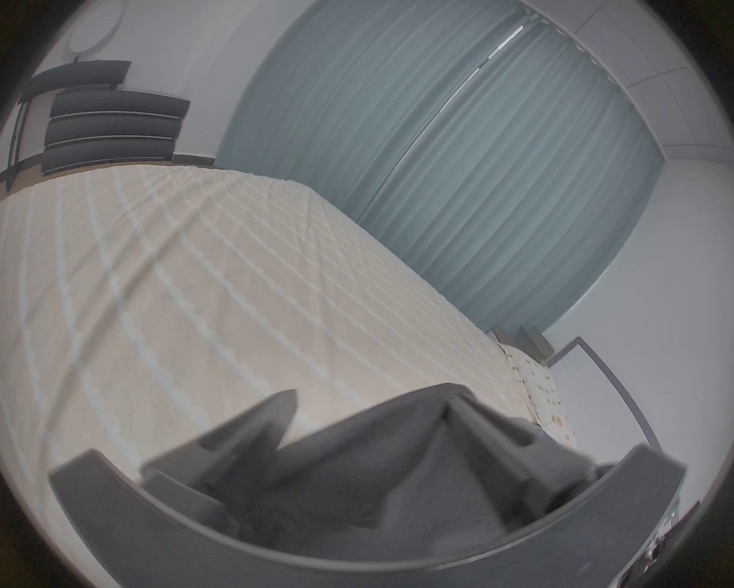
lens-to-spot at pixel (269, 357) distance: 23.7 centimetres.
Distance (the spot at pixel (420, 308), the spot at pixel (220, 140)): 228.2 centimetres.
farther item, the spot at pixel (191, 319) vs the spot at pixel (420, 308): The spot at pixel (420, 308).
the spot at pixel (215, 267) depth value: 27.5 centimetres.
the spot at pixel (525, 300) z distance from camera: 128.0 centimetres.
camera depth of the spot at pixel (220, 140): 131.7 centimetres.
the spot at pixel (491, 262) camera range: 122.6 centimetres.
